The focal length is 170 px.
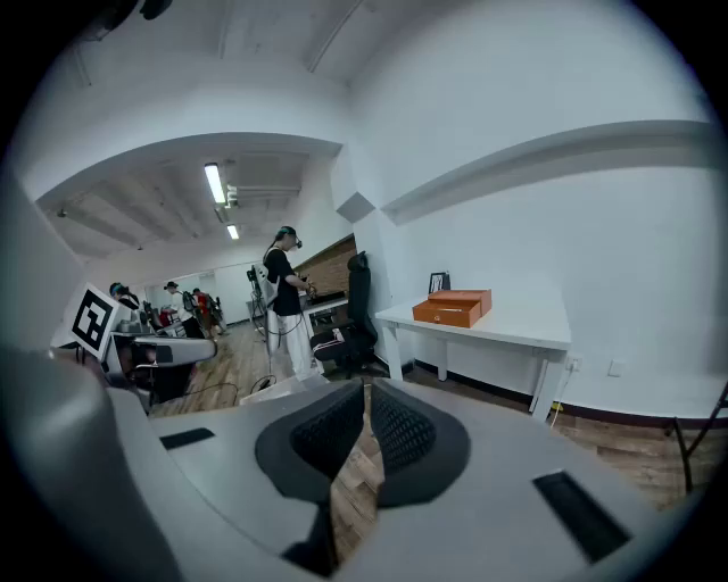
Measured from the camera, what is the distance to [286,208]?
167.27 inches

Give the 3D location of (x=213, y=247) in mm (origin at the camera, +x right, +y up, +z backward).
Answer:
(-4894, 1460, -4444)

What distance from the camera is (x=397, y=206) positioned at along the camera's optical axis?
144.4 cm

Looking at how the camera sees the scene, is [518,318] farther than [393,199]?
No

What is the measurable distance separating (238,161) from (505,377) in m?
4.491

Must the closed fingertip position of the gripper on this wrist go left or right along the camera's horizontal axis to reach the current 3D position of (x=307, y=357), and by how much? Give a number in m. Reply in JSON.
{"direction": "left", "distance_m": 0.616}

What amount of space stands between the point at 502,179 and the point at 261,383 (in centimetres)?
302.4

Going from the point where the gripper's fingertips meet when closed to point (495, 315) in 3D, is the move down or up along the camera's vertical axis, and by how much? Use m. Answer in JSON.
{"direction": "down", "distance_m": 0.042}

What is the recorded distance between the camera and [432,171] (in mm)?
985

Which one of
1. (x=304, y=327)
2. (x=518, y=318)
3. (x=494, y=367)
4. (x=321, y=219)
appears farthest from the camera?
(x=321, y=219)

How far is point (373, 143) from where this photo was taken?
1.320 m

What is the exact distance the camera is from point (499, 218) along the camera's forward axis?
86.7 cm

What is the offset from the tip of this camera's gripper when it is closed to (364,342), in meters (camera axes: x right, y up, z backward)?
(0.009, -0.401, -1.403)

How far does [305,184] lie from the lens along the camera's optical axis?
2.934 m

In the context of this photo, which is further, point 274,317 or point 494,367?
point 274,317

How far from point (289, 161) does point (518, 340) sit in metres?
3.859

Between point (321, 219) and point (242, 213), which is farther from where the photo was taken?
point (242, 213)

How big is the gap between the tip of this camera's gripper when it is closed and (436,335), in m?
0.705

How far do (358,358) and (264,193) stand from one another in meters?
3.837

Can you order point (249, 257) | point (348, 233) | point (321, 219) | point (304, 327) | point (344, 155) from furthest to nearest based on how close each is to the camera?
point (249, 257), point (321, 219), point (348, 233), point (304, 327), point (344, 155)

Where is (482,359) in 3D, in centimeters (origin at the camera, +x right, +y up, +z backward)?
(92.9, -53.1, -114.6)

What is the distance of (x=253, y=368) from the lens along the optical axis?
7.195ft

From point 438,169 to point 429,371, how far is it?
5.745 feet

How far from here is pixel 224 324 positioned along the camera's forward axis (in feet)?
14.615

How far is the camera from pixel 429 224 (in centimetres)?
129.2

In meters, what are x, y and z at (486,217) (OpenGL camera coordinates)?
(0.793, 0.485, -0.934)

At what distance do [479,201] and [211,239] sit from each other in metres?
6.793
